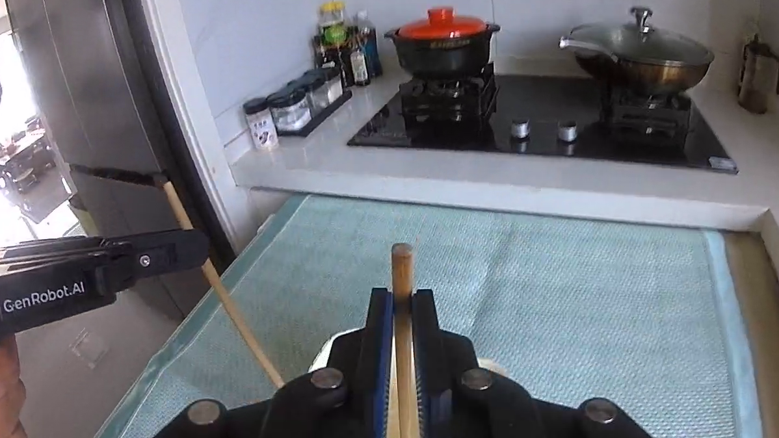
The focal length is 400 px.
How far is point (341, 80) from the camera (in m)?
1.038
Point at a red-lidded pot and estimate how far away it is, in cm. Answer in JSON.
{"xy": [447, 44], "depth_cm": 76.1}
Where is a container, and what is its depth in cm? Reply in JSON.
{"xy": [255, 108], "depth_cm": 79.5}
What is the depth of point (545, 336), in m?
0.434
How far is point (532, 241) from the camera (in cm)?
56.6
